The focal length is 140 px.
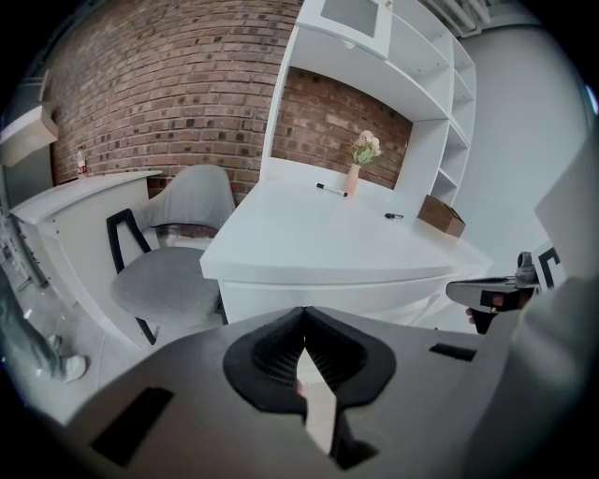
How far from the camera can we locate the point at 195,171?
49.9 cm

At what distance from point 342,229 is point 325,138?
2.150 ft

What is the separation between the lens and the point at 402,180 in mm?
647

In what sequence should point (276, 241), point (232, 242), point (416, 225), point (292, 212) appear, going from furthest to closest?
point (416, 225)
point (292, 212)
point (276, 241)
point (232, 242)

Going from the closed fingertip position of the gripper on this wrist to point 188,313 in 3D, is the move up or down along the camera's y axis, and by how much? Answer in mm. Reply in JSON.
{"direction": "down", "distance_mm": 155}

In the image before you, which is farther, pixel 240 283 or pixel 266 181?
pixel 266 181

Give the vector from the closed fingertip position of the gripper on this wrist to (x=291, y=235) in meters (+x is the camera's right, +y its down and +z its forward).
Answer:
(-0.017, -0.055, 0.024)

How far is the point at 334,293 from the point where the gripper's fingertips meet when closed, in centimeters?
2.2

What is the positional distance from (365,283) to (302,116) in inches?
29.07

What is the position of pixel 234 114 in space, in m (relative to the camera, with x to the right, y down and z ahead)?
(-0.299, -0.555, 0.484)

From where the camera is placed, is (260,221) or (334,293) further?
(260,221)

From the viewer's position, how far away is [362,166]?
70.6 centimetres

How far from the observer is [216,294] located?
1.266 feet

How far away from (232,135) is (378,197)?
2.655 feet

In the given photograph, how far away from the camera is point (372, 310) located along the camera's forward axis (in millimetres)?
131

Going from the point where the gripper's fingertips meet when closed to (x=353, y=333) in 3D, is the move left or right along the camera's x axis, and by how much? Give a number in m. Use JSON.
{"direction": "right", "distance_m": 0.020}

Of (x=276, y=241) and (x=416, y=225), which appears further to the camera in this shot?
(x=416, y=225)

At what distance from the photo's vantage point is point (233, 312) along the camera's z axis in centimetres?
10.7

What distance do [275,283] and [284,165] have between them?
58.2 centimetres

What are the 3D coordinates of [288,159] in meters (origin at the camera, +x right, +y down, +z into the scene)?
(-0.058, -0.377, 0.632)

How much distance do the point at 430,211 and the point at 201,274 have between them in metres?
0.951

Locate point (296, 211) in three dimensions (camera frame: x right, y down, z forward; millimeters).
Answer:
(-6, -34, 188)

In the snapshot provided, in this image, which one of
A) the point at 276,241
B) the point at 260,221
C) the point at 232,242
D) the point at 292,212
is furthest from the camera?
the point at 292,212

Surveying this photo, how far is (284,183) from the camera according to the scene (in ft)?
1.422

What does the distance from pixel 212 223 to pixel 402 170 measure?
3.304ft

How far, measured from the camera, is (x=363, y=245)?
141mm

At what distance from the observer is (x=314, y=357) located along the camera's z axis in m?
0.090
